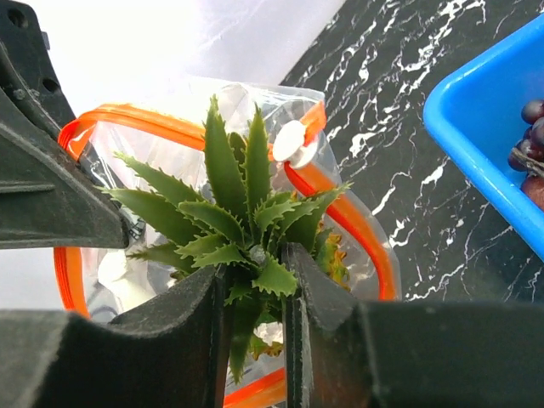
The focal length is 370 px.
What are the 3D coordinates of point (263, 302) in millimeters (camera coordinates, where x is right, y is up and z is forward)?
(-3, -36, 135)

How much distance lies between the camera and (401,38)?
22.30 inches

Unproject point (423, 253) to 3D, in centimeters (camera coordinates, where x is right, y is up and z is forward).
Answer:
(15.7, -5.1, 37.6)

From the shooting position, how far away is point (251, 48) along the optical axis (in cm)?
68.4

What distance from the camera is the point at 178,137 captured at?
14.2 cm

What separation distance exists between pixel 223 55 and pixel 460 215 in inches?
19.25

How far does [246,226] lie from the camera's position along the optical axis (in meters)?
0.135

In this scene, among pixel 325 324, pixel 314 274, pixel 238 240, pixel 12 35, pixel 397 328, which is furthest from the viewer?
pixel 12 35

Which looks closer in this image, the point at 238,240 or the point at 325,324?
the point at 325,324

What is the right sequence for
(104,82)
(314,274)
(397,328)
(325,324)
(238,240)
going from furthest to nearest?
(104,82), (238,240), (314,274), (325,324), (397,328)

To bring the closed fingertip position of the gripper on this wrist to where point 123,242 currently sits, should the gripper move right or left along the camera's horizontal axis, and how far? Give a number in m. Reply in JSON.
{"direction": "left", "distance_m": 0.051}

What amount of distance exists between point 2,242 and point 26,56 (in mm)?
80

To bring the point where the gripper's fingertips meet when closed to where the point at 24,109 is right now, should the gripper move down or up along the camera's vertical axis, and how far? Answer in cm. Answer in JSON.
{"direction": "up", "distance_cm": 5.7}

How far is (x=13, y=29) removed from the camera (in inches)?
6.24

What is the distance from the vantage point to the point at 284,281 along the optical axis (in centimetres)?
11.0

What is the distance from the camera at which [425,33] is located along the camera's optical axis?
0.544m

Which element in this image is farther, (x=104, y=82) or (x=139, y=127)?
(x=104, y=82)

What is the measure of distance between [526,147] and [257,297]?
0.848ft

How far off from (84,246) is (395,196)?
0.361 m

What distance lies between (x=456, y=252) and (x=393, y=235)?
0.069m

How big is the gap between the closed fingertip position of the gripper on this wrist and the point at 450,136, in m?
0.204

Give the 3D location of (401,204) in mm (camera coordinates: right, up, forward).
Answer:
(149, -1, 420)

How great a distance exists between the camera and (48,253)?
634 mm

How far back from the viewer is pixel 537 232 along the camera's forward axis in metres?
0.210

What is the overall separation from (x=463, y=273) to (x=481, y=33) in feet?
1.107

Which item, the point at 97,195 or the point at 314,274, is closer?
the point at 314,274

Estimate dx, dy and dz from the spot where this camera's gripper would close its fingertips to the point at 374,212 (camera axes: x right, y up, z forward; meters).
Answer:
(0.127, 0.008, 0.287)
